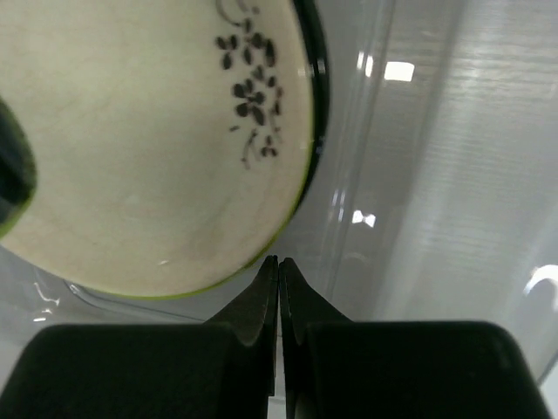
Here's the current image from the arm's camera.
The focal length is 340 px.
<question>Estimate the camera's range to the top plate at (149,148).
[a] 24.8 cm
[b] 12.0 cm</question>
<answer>[b]</answer>
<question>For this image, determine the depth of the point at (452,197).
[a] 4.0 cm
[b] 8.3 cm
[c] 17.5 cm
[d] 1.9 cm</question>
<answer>[c]</answer>
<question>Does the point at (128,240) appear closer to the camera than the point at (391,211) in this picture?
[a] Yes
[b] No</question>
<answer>[a]</answer>
